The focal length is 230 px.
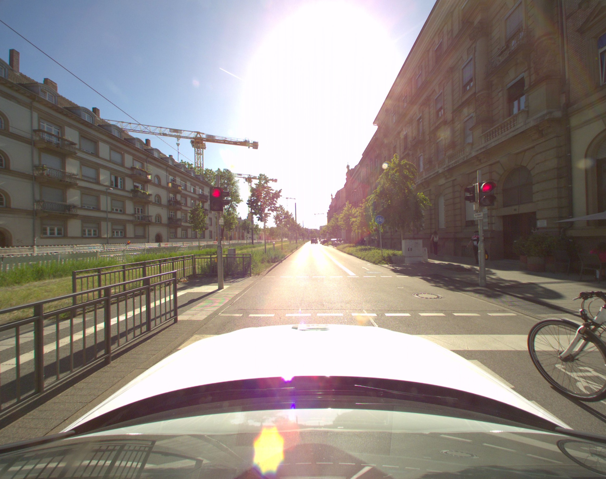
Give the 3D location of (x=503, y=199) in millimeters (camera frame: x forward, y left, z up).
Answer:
(12675, -10949, 2141)

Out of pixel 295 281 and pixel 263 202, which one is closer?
pixel 295 281

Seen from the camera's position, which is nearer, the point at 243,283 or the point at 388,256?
the point at 243,283

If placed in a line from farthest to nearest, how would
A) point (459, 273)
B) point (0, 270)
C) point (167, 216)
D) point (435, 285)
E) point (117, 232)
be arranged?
1. point (167, 216)
2. point (117, 232)
3. point (0, 270)
4. point (459, 273)
5. point (435, 285)

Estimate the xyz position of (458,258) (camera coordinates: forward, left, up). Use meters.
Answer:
(14.60, -9.72, -1.29)

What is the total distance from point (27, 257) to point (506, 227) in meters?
25.2

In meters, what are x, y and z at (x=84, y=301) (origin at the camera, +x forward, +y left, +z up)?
(5.39, 5.28, -1.48)

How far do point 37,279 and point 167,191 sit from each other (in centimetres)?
3351

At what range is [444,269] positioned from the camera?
1071 cm

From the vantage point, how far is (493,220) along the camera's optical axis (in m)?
13.0

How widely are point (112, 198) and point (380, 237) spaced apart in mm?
37660

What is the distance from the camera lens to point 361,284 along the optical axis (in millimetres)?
7607

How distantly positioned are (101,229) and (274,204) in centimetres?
2443

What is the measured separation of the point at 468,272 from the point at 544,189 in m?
5.19

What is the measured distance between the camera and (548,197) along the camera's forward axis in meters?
9.85

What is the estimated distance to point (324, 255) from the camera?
70.3ft

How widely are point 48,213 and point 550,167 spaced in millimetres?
36201

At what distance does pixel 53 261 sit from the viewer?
1142 cm

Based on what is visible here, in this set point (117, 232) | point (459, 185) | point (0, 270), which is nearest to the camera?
point (0, 270)

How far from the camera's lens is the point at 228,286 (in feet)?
24.6

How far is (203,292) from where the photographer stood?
6.70 metres

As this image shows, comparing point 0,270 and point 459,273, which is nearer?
point 459,273

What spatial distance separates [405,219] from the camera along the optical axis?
14551mm
